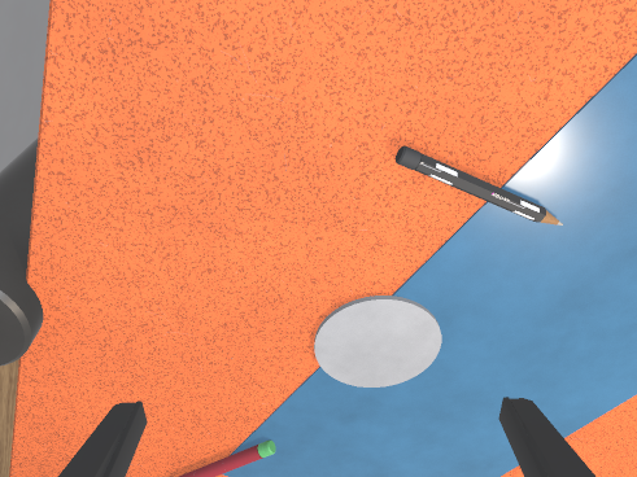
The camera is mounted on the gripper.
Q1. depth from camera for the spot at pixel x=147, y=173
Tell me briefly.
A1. The depth is 27.1 centimetres.

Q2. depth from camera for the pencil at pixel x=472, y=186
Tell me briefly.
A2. The depth is 27.0 centimetres.

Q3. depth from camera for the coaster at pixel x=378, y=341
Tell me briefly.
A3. The depth is 34.5 centimetres.

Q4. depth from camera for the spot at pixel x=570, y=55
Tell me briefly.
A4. The depth is 24.3 centimetres.

